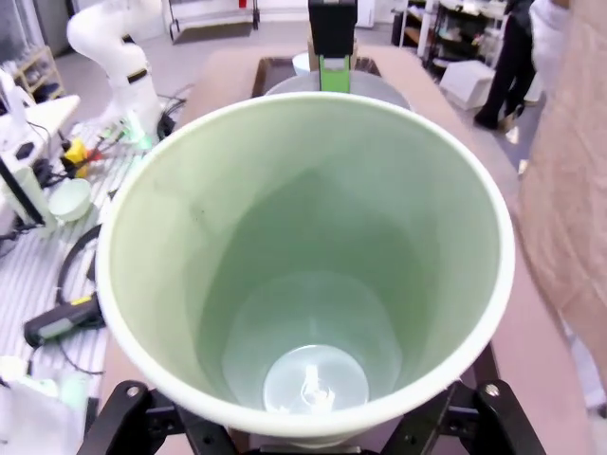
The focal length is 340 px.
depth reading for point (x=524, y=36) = 160 cm
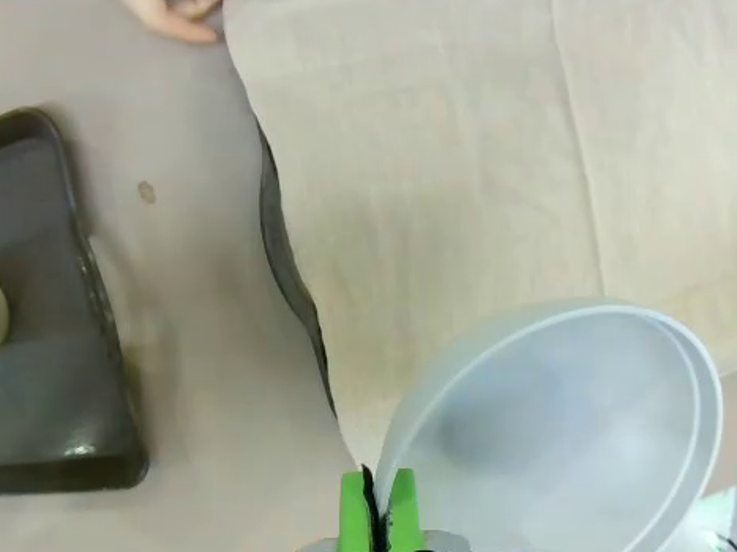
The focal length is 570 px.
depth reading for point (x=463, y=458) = 17 cm
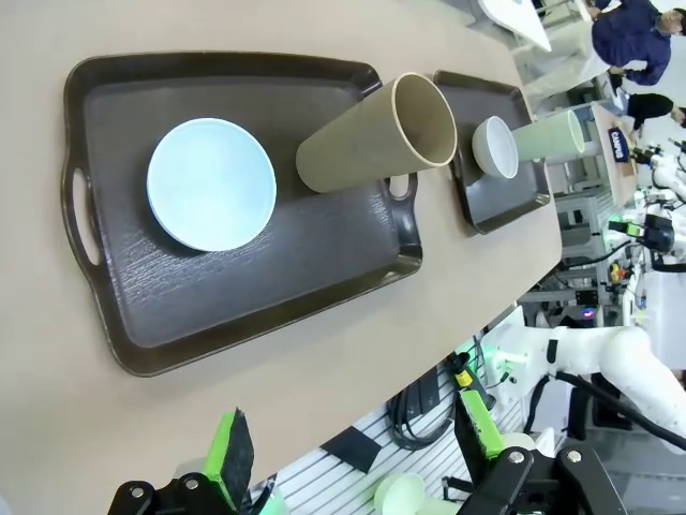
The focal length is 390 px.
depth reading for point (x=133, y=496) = 8 cm
